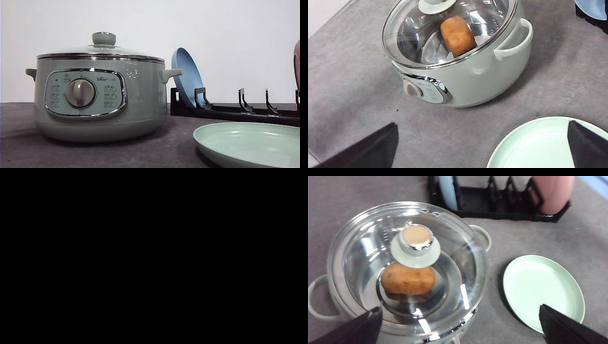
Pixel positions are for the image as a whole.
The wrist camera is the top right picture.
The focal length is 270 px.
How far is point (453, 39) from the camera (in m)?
0.474
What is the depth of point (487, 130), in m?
0.453
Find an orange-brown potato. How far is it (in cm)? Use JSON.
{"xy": [458, 34], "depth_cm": 47.6}
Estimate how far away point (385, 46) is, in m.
0.453
